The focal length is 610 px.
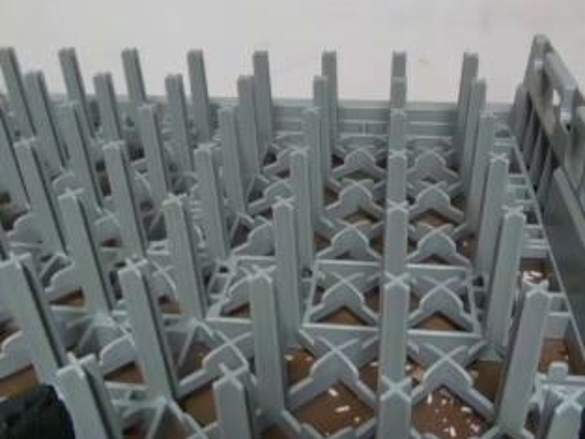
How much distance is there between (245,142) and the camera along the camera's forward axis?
0.441m

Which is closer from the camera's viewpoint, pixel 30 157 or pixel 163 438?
pixel 163 438

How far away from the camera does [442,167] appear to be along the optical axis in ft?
1.491

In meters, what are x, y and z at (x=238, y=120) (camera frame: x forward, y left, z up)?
(0.434, 0.038, 0.071)

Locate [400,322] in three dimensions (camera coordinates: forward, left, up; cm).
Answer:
(24.7, -4.5, -4.2)

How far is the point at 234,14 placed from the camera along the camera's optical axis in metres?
0.576

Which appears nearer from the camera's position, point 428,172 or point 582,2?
point 428,172

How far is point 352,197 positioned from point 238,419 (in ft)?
0.785

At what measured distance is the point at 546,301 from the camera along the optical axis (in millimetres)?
223

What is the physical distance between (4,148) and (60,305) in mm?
132

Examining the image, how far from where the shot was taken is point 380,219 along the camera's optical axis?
1.349 feet

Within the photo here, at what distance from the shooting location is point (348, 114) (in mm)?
529

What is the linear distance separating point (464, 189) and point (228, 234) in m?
0.171

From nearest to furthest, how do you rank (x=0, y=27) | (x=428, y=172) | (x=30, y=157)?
(x=30, y=157) → (x=428, y=172) → (x=0, y=27)

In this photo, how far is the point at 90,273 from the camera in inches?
12.69

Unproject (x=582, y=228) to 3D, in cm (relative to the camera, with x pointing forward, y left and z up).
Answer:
(31.5, -15.4, -0.5)

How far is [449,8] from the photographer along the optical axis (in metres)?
0.550

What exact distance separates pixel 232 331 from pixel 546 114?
0.801 feet

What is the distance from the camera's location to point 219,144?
40.9 centimetres

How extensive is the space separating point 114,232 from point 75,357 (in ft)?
0.341

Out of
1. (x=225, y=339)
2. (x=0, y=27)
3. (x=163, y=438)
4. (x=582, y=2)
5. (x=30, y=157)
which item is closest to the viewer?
(x=163, y=438)

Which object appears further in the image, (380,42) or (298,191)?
(380,42)

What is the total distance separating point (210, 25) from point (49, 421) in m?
0.541
